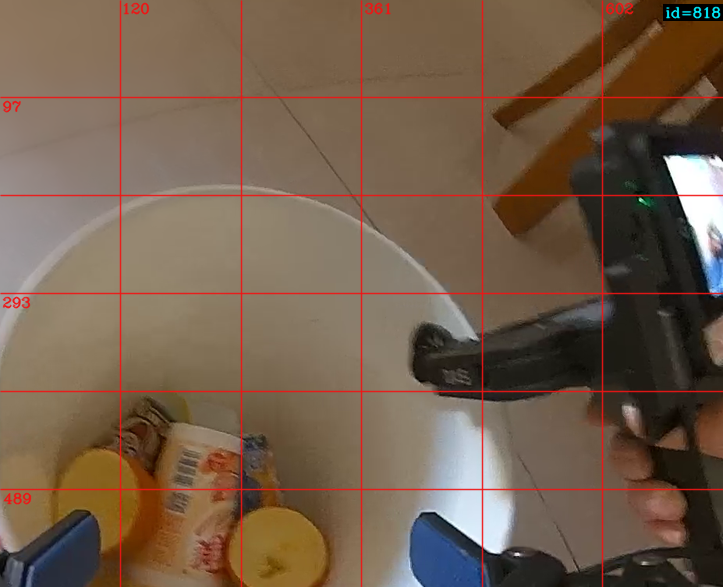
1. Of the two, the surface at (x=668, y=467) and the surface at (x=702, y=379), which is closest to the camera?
surface at (x=702, y=379)
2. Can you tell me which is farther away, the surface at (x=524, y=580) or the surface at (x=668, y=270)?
surface at (x=668, y=270)
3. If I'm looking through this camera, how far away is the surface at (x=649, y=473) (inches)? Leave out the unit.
6.8
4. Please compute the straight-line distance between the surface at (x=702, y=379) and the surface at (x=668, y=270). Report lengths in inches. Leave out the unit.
1.2
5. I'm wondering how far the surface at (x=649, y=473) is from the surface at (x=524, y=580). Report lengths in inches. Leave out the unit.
4.4
